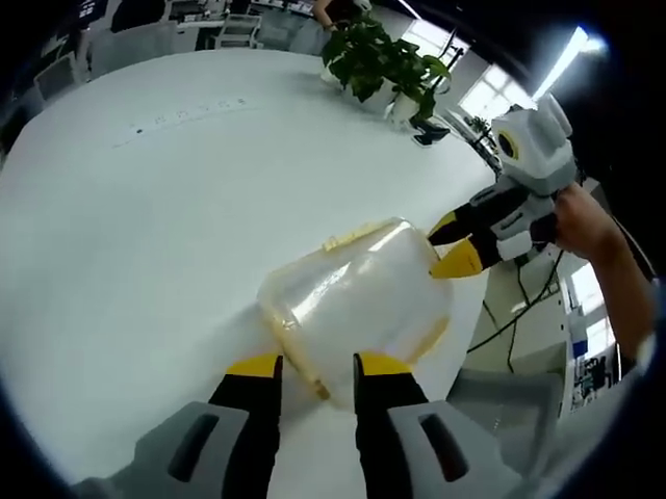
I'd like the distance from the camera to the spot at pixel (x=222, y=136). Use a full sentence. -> The z-distance from the camera to the spot at pixel (x=222, y=136) is 0.27 m.
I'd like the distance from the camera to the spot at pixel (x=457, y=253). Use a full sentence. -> The z-distance from the camera to the spot at pixel (x=457, y=253) is 0.17 m.
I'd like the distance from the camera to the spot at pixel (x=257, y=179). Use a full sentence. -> The z-distance from the camera to the spot at pixel (x=257, y=179) is 0.25 m.
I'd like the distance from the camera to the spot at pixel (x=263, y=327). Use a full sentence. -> The z-distance from the camera to the spot at pixel (x=263, y=327) is 0.18 m.
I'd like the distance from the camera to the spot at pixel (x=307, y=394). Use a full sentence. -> The z-distance from the camera to the spot at pixel (x=307, y=394) is 0.16 m.
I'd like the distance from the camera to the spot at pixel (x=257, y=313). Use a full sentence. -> The z-distance from the camera to the spot at pixel (x=257, y=313) is 0.18 m.
